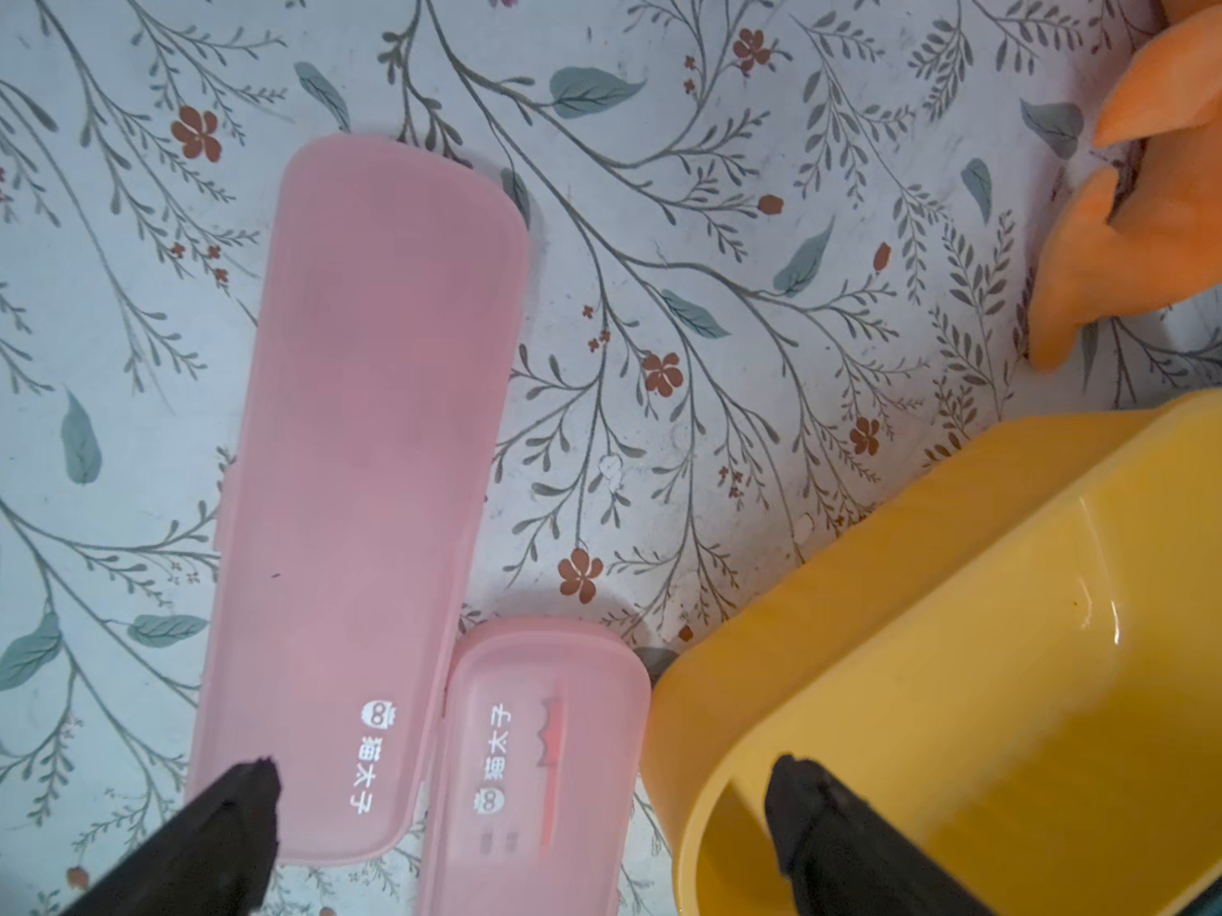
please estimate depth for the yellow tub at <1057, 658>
Somewhere near 24.2cm.
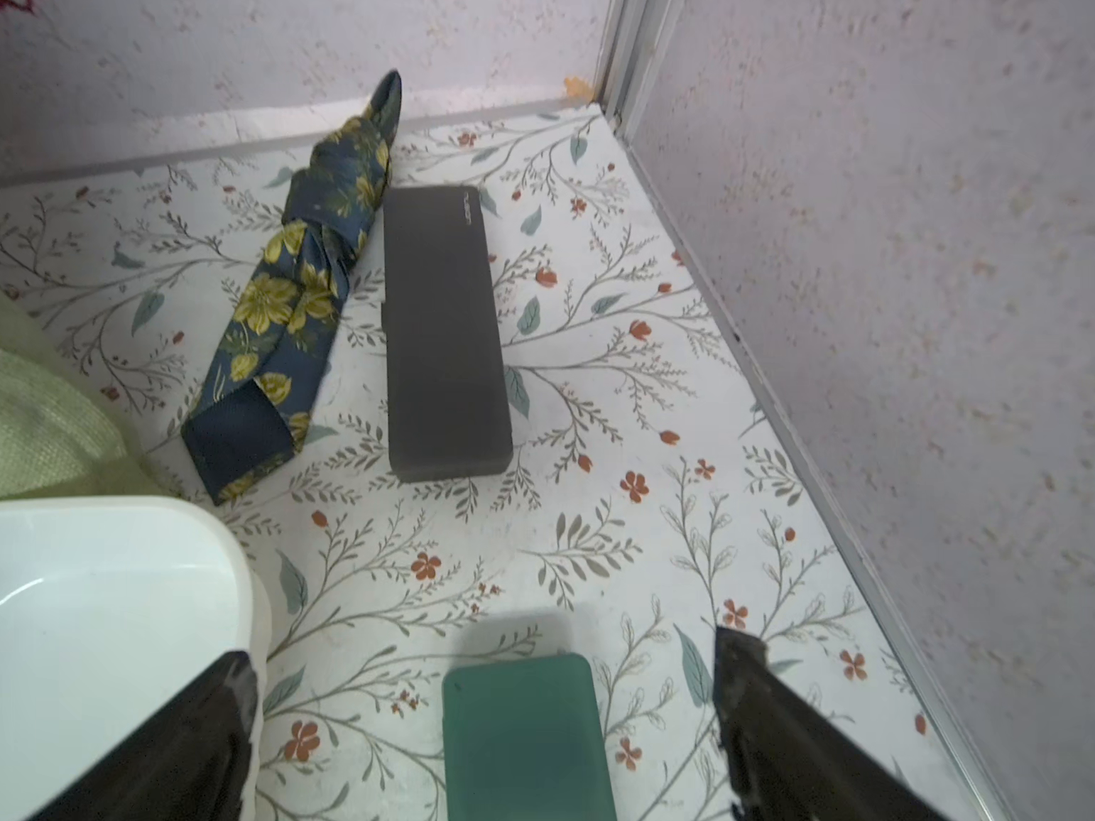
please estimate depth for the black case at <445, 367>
Somewhere near 28.3cm.
